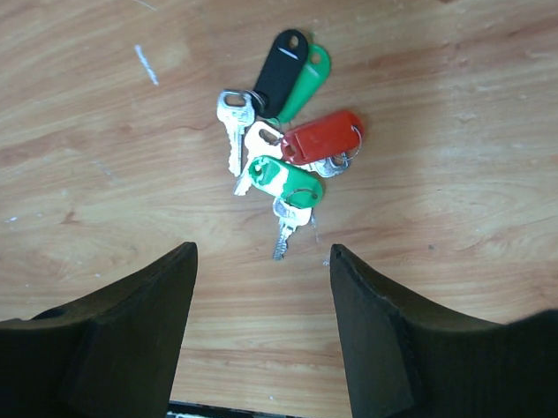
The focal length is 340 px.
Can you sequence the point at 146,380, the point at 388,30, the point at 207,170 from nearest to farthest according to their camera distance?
the point at 146,380, the point at 388,30, the point at 207,170

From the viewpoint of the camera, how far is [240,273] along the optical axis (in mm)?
253

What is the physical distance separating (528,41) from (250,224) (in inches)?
6.94

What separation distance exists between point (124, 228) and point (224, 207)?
0.10 metres

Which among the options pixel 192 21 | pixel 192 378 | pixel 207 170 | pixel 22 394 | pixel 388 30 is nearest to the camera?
pixel 22 394

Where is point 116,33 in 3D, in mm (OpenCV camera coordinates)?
(-104, -112, 216)

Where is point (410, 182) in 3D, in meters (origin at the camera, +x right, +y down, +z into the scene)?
(0.072, -0.015, 0.189)

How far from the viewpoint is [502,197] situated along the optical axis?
17.7cm

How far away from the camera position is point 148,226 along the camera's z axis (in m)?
0.27

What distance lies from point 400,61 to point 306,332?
18.8 cm

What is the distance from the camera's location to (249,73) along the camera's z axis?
0.647ft

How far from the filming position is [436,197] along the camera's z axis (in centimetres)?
18.8

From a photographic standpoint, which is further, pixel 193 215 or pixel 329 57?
pixel 193 215

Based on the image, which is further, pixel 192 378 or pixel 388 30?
pixel 192 378

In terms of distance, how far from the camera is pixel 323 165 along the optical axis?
200 mm

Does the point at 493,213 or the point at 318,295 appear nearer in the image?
the point at 493,213

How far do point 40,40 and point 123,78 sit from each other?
72 mm

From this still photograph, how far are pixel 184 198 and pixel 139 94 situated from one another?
0.248ft

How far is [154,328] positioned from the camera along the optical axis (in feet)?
0.32

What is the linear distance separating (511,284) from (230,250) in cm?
17.5

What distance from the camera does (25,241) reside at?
12.88 inches

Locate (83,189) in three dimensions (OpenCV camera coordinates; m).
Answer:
(-0.158, -0.016, 0.275)

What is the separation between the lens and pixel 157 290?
0.10 m
